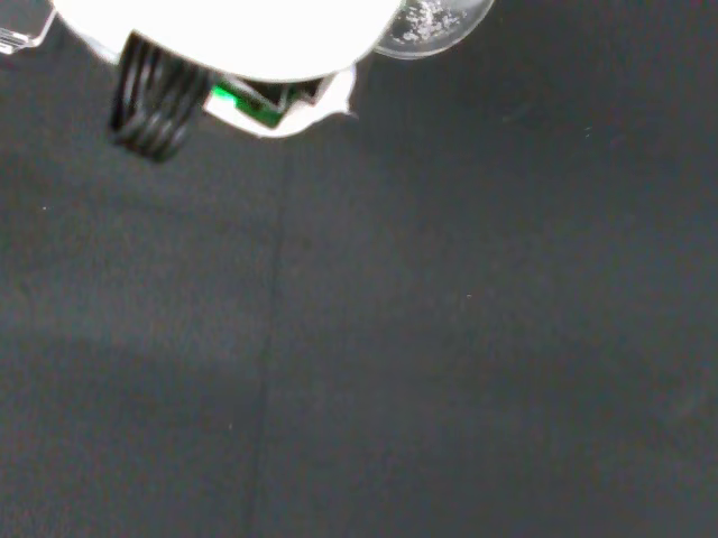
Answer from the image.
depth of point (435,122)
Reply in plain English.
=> Point (435,122) has a depth from the camera of 362 millimeters.
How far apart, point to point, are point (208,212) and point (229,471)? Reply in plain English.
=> As the crow flies, point (208,212) to point (229,471) is 109 millimeters.
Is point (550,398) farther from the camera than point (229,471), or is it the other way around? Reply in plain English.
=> When point (550,398) and point (229,471) are compared by camera distance, the farther is point (550,398).
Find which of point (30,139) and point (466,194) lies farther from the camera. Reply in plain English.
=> Given point (30,139) and point (466,194), the farther one from the lens is point (466,194).
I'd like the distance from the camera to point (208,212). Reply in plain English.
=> As far as I can tell, point (208,212) is 293 millimeters from the camera.
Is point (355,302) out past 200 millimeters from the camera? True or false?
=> True.
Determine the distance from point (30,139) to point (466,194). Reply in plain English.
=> The actual distance between point (30,139) and point (466,194) is close to 199 millimeters.
